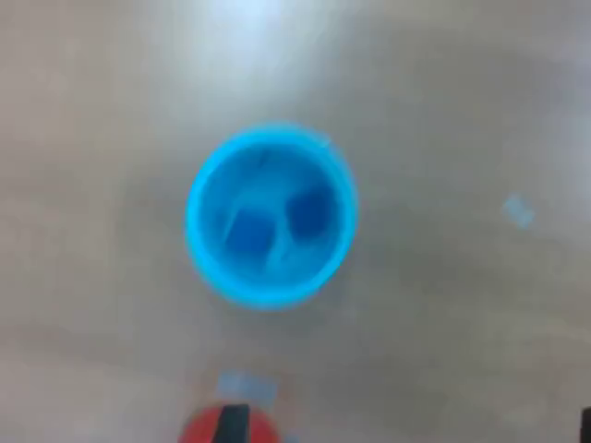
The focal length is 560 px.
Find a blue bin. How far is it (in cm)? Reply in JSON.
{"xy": [201, 250], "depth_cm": 34.7}
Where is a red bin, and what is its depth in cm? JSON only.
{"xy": [199, 429], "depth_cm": 39.1}
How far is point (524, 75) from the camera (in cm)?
38.8
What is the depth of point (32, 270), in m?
0.410
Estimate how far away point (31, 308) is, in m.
0.414
